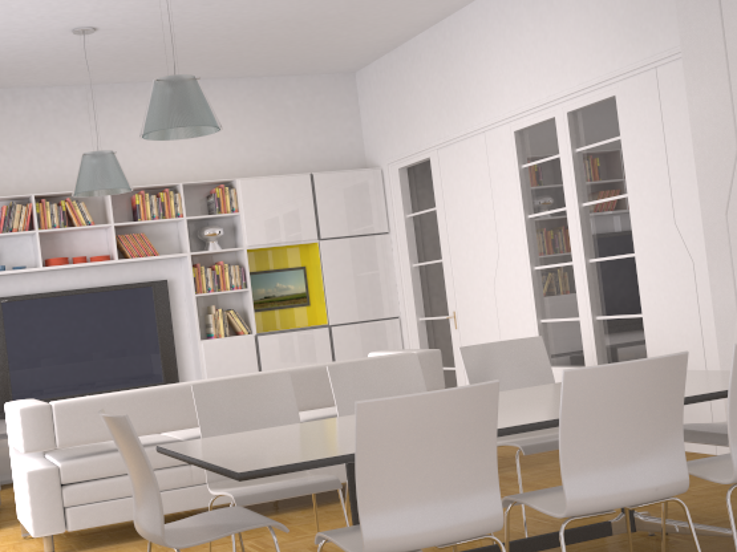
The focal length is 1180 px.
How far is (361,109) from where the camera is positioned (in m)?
11.9

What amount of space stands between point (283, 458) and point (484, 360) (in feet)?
7.02

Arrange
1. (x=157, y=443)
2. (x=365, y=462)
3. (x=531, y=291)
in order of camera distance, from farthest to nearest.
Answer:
1. (x=531, y=291)
2. (x=157, y=443)
3. (x=365, y=462)

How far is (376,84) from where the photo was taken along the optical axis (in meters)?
11.5

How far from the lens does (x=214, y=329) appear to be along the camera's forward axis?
35.6ft

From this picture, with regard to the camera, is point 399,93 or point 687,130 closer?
point 687,130

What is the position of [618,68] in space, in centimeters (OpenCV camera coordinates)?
(165, -138, 788)

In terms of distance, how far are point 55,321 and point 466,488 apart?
7545 millimetres

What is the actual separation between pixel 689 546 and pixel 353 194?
6.79 meters

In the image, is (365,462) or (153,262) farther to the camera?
(153,262)

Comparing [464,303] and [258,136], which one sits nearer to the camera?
[464,303]

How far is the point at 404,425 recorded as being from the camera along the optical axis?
3465mm

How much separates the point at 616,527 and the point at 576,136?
13.6ft

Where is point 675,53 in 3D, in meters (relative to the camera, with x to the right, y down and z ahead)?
(1.87, -1.36, 7.28)

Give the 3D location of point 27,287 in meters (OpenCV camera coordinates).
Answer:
(-3.06, 0.10, 10.47)

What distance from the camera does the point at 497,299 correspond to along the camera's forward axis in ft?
31.8

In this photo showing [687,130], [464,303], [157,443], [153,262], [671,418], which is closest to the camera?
[671,418]

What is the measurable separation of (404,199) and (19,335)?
12.3 feet

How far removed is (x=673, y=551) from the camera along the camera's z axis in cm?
503

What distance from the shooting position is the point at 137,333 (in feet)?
35.2

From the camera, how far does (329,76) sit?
1182 cm

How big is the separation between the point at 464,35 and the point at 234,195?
269cm

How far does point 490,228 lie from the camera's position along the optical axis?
9691mm
